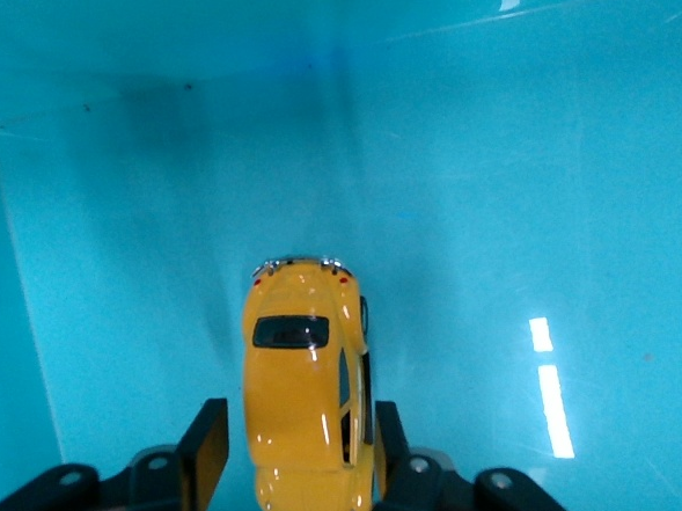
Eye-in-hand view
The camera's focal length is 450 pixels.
* **measured depth of point x=526, y=214 (cm):** 16.3
* **depth at point x=677, y=474 (cm):** 16.7
* **point x=488, y=382 depth estimate (cm):** 17.4
* **point x=146, y=24 z distance from camera (cm):** 13.5
* **depth reading for point x=681, y=7 (cm):** 14.6
* **point x=533, y=197 z distance from camera (cm):** 16.2
